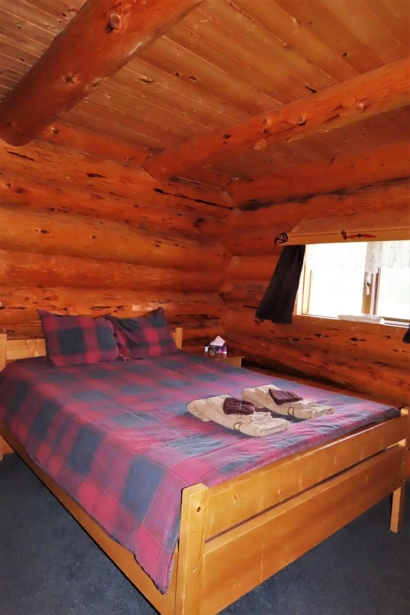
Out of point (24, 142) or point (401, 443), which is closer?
point (401, 443)

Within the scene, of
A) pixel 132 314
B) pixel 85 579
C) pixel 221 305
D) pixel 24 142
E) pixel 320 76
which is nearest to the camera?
pixel 85 579

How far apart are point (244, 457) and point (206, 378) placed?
129 centimetres

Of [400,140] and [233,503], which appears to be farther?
[400,140]

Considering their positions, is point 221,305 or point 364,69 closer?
point 364,69

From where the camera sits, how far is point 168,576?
1255 mm

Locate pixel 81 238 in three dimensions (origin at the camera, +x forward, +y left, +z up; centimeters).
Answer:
(320, 99, 56)

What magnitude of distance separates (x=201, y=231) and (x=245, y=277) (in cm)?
67

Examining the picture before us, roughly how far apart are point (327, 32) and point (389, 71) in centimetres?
38

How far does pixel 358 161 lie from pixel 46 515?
10.6 feet

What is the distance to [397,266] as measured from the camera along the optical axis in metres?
3.10

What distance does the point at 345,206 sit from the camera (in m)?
3.26

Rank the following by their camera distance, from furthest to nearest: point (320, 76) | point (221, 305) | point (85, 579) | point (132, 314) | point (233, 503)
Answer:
point (221, 305) > point (132, 314) > point (320, 76) > point (85, 579) > point (233, 503)

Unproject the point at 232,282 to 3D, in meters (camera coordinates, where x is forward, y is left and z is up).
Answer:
(4.37, -0.30, 0.28)

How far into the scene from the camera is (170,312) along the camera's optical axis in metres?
3.96

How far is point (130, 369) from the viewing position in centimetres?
294

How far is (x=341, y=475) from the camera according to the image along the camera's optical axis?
188 cm

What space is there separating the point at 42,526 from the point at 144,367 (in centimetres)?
123

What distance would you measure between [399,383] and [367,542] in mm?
1226

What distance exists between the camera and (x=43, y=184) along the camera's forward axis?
117 inches

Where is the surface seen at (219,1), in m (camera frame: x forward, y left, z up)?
(1.59, -0.06, 1.23)

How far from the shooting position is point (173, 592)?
4.20 ft

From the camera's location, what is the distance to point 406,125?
8.59ft
